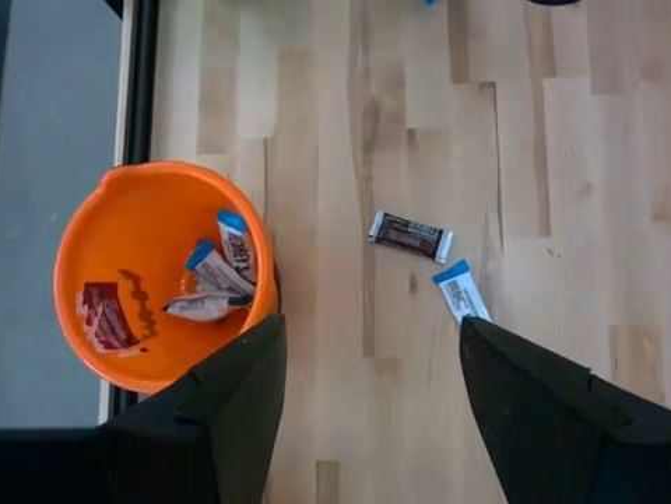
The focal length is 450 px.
Tell me the distance between the spot at pixel (42, 105) and the orange bucket located at (154, 273). Use cm. Answer: The Euclidean distance from the spot at pixel (42, 105) to the orange bucket located at (154, 273) measures 145.8 centimeters.
How far is it from the spot at pixel (256, 142) over to the spot at pixel (481, 143)? Use cm. Answer: The spot at pixel (256, 142) and the spot at pixel (481, 143) sit about 22.8 centimeters from each other.
What's the camera depth reading for the orange bucket located at (154, 273)? Use cm. Answer: Relative to the camera, the orange bucket located at (154, 273) sits at a depth of 42.8 centimeters.
At what distance from the camera does the spot at pixel (256, 142) appear? Use cm. Answer: Seen from the camera, the spot at pixel (256, 142) lies at a depth of 47.6 centimeters.
